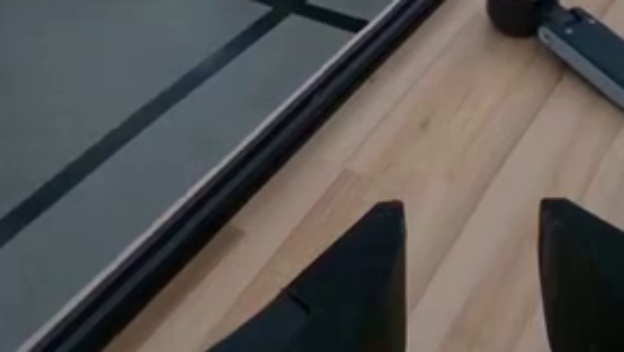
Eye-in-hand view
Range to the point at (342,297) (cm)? Approx. 7 cm.
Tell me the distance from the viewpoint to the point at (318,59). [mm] Approx. 1929 mm.
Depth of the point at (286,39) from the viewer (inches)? Approx. 79 in.
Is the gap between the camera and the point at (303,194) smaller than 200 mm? No.
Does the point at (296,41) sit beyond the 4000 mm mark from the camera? No.
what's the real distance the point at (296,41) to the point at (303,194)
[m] Approx. 1.60 m.
